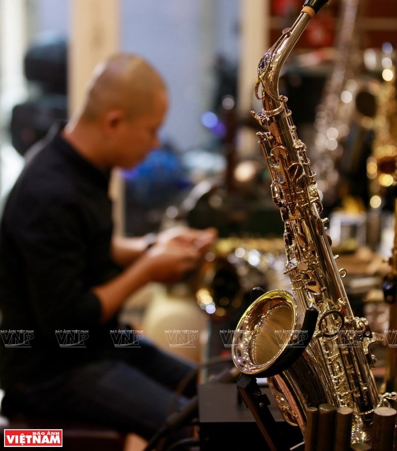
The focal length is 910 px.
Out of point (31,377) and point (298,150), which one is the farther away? point (31,377)
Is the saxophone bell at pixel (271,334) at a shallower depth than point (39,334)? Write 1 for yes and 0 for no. 1
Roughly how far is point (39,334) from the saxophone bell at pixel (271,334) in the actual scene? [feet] 2.0
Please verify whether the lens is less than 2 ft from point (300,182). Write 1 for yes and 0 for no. 0
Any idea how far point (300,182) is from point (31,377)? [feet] 2.4
